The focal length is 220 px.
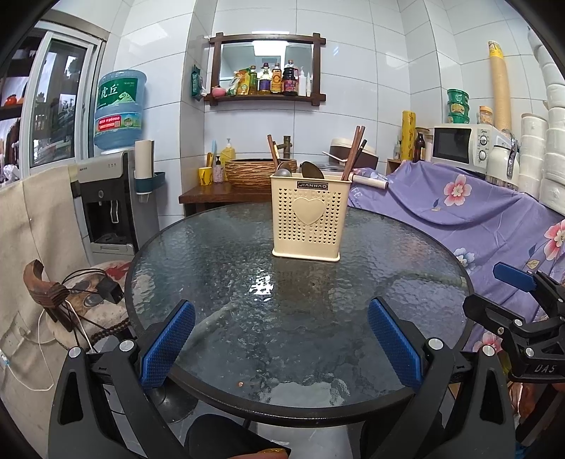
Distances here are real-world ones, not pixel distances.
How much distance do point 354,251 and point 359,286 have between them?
0.431 ft

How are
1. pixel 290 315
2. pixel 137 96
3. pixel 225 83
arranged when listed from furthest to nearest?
pixel 225 83
pixel 137 96
pixel 290 315

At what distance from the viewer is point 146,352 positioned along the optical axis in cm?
6.2

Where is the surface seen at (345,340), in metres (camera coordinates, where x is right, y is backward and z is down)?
(0.077, -0.236, 0.125)

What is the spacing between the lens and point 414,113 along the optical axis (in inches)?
42.05

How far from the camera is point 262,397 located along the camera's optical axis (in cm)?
16.6

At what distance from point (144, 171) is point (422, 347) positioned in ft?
3.259

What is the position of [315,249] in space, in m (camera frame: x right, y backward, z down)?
(0.062, -0.410, 0.022)

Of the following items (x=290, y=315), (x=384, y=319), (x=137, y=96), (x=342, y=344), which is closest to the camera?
(x=384, y=319)

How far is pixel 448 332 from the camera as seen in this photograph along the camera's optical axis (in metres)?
0.219

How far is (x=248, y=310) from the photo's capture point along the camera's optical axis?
0.286 meters

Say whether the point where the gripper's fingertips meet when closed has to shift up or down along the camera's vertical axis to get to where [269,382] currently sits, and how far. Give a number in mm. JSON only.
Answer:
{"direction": "down", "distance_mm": 110}

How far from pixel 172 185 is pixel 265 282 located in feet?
2.972

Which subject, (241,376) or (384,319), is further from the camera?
(241,376)

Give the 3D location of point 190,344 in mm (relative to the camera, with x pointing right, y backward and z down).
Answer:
(-109, -219, 127)

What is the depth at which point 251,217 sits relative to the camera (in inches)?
25.89

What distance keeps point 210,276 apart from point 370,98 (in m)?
1.536

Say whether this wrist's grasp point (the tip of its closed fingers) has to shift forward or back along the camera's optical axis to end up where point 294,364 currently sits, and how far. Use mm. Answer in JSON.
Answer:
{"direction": "forward", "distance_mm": 74}

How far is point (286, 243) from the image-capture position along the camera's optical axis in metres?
0.415

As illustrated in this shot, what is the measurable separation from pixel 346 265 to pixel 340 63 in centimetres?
145.8

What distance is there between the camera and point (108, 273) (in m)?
0.489

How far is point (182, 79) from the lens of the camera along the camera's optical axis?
2.564ft

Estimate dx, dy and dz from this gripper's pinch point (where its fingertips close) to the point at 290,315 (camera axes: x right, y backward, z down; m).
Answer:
(0.012, -0.148, 0.070)

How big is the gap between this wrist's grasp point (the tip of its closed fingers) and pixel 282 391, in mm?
123

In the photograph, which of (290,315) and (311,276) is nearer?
(290,315)

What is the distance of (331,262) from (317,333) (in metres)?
0.185
